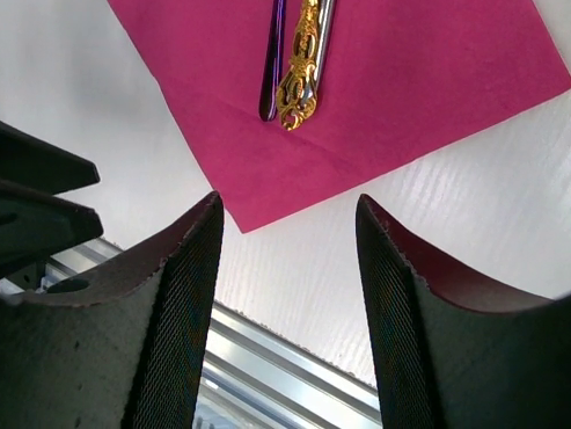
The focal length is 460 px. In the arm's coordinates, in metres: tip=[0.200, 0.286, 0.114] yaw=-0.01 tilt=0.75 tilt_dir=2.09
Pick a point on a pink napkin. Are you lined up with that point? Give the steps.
Pink napkin: pixel (443, 51)
Spot straight below the gripper: (372, 144)
Offset right in the image ~ 0.032 m
Offset up in the image ~ 0.048 m
Image right, in the arm's axes = (cos(yaw), sin(yaw)) = (cos(-0.01), sin(-0.01)) = (1.000, -0.010)
Image up, in the arm's axes = (-sin(yaw), cos(yaw)) = (0.010, 1.000)
Move = offset right * image right + offset up * image up = 0.032 * (1.000, -0.010) + 0.048 * (0.010, 1.000) = (0.032, 0.048) m
Goal = tip + move = (0.200, 0.286) + (0.032, 0.048) = (0.232, 0.334) m
Distance to move = sqrt(0.032**2 + 0.048**2) = 0.058 m
Lined up (within 0.02 m)? 0.058 >= 0.02, so no
